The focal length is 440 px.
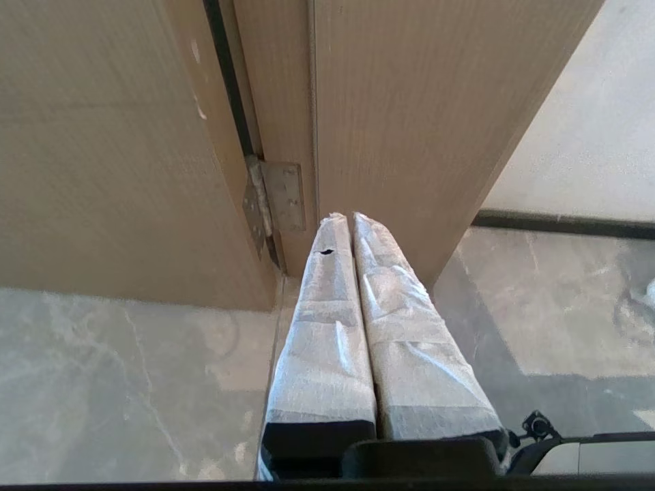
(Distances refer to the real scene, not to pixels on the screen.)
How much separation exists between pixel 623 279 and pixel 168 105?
818mm

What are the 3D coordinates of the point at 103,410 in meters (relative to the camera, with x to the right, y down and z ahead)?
(-0.348, 0.256, 0.673)

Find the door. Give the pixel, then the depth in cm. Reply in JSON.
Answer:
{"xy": [44, 136], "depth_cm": 36.1}

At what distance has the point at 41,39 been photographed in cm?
27.5

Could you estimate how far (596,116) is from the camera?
1.946 feet

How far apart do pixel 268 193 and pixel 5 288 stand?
0.553m

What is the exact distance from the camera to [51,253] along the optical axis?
23.34 inches

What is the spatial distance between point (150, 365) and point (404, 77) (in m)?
0.591

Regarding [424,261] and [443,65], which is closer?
[443,65]

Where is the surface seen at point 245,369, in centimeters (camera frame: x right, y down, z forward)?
(-13.3, 20.1, 71.3)

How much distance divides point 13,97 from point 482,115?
0.369 metres

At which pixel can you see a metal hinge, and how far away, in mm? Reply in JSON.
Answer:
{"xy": [283, 197], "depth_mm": 552}

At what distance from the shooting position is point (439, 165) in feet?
1.470

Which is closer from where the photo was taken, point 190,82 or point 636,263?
point 190,82

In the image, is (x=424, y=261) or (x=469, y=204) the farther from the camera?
(x=424, y=261)

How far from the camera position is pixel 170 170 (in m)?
0.391

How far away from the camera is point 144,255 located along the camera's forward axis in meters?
0.569

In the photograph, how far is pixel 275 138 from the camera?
17.84 inches

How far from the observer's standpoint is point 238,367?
2.340 ft
